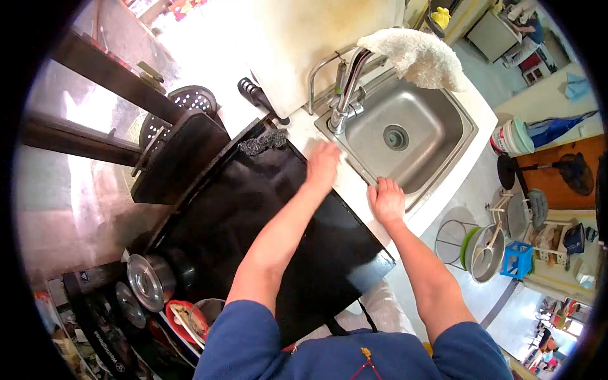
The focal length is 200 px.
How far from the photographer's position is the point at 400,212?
1.558 ft

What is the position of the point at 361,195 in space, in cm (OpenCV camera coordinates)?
(12.4, -0.8, 50.7)

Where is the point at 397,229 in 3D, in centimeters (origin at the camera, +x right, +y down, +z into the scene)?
(19.5, 7.4, 42.9)

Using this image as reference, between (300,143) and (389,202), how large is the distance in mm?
283

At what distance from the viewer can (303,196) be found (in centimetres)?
40.6

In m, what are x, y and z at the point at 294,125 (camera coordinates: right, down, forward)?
(-0.055, -0.203, 0.513)

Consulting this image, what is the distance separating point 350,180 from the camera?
50.7cm

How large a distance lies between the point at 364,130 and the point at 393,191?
29.3cm

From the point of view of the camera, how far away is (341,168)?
510 millimetres

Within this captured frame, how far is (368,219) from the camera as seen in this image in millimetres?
507

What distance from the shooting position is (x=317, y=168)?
1.455 feet

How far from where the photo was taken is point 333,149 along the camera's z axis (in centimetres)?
44.7

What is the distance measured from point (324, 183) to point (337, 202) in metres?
0.093

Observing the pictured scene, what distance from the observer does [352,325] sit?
457 mm

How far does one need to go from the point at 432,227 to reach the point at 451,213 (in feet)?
0.833

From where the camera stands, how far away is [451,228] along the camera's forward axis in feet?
4.278
